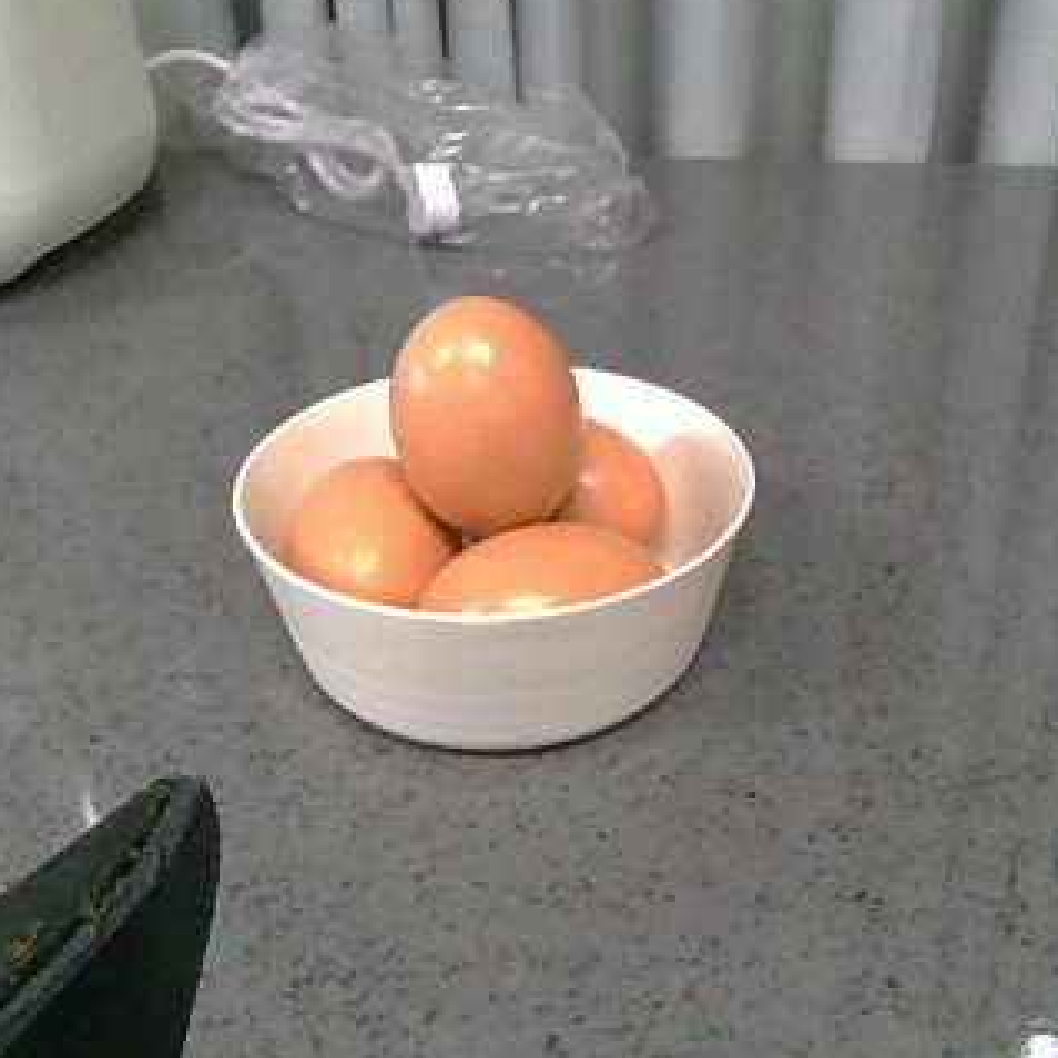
Which is nearer to the camera, would you say: the egg at 484,390 or the plastic bag?

It's the egg.

Can I get the width of the egg at 484,390?

1.6 in

Where along the depth axis is the white bowl, counting from the camera?

Somewhere near 10.7 in.

